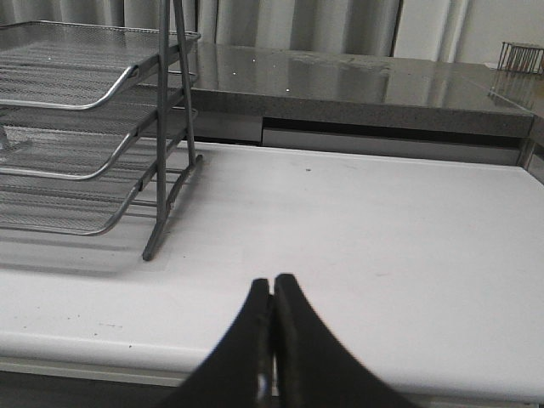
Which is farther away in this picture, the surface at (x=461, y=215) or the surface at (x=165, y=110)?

The surface at (x=461, y=215).

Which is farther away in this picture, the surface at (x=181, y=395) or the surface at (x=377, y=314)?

The surface at (x=377, y=314).

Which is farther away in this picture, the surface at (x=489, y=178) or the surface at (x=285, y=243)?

The surface at (x=489, y=178).

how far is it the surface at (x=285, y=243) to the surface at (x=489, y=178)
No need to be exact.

402 mm.

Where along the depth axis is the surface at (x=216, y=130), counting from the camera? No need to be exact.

746 mm.

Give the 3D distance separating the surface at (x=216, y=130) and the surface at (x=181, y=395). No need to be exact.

702 mm.

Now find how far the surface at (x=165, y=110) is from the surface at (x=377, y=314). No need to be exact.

297 mm.

